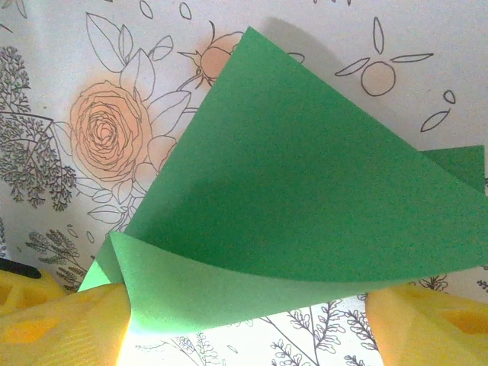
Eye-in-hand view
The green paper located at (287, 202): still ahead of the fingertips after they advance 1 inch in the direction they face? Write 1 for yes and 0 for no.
0
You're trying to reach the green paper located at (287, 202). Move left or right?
right
